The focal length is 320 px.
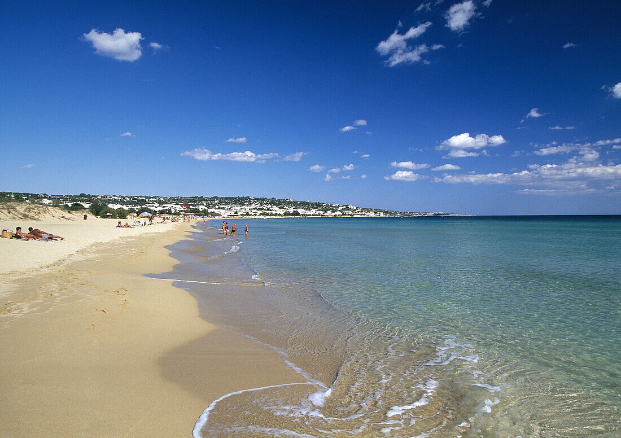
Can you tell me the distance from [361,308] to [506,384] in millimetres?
4487

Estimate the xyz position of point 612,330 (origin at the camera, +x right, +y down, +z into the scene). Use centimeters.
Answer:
(718, 265, 749)

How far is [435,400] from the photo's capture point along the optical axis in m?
4.52

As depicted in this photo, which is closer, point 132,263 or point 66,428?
point 66,428

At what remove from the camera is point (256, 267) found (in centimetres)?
1636

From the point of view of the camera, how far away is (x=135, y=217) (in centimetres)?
6662

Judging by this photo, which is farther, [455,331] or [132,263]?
[132,263]

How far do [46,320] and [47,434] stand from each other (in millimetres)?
3944

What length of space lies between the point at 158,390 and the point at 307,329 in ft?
12.2

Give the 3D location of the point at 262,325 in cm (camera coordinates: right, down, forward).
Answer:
(-115, 255, 753)

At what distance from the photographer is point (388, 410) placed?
166 inches

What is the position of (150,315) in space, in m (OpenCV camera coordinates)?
(-3.77, 2.27, 7.43)

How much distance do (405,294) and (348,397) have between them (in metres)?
6.90

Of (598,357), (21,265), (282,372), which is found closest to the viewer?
(282,372)

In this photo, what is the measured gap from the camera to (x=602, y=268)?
54.0 feet

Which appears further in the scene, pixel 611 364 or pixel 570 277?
pixel 570 277

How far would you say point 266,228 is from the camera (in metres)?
61.8

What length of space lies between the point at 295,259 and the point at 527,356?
558 inches

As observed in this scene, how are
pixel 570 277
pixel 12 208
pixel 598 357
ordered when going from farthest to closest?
pixel 12 208 → pixel 570 277 → pixel 598 357

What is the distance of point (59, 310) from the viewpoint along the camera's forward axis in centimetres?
685

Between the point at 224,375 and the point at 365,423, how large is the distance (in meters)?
2.25

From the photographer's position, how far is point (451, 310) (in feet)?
29.7

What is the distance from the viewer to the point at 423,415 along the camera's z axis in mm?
4129
